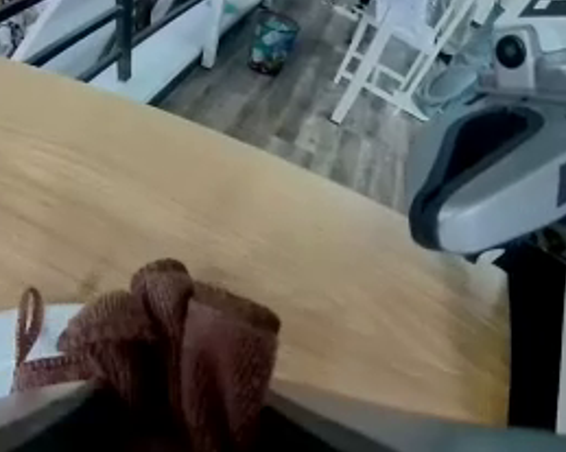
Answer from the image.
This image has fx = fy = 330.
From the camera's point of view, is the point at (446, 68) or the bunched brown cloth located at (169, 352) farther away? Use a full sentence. In this photo, of the bunched brown cloth located at (169, 352) and the point at (446, 68), the more distant one is the point at (446, 68).
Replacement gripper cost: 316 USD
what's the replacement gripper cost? The replacement gripper costs 316 USD.
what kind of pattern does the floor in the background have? The floor has a grey wood-plank pattern.
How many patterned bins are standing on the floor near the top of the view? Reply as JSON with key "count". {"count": 1}
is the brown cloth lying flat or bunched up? The brown cloth is bunched up.
